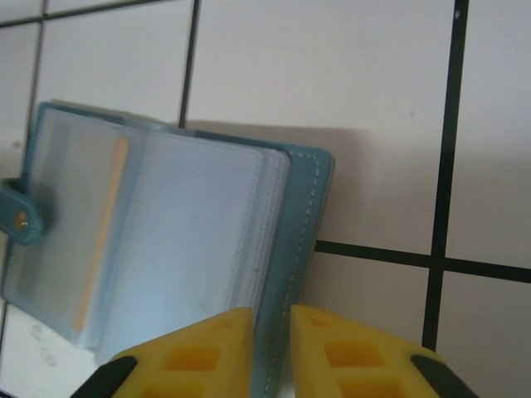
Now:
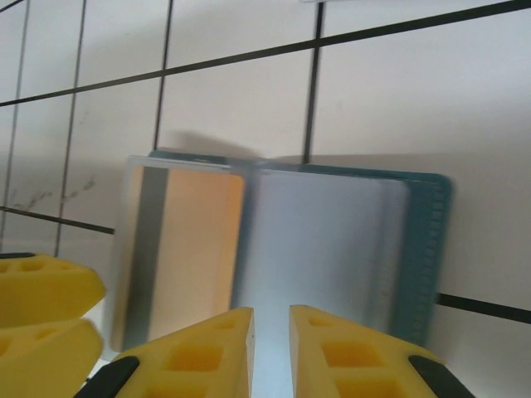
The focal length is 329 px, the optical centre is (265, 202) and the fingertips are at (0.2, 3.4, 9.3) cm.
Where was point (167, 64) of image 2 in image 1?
[47, 7]
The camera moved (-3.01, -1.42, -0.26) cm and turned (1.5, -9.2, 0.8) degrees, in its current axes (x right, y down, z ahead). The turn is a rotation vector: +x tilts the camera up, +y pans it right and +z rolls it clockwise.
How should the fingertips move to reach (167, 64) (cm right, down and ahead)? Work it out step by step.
In image 1: (47, 7)
Lens distortion: small
Corrected for the turn = (47, 7) rotated by (-1.5, 9.2, -0.8) degrees = (116, 37)
Parallax in x = 116 − 167 = -51 px
Pixels from centre = 116 − 265 = -149 px
Depth = (focal length × move right − pixels from centre × move ahead) / parallax = (329 × (-3.01) − (-149) × (-0.26)) / (-51) = (-990.29 − 38.74) / (-51) = -1029.03 / (-51) = 20.2 cm
Right of the camera ≈ -6.1 cm
Down from the camera ≈ -8.6 cm
From the fingertips = (right, down, depth) − fingertips = (-6.1, -8.6, 20.2) − (0.2, 3.4, 9.3) = (-6.3, -12.0, 10.9) cm
Between the fingers? no
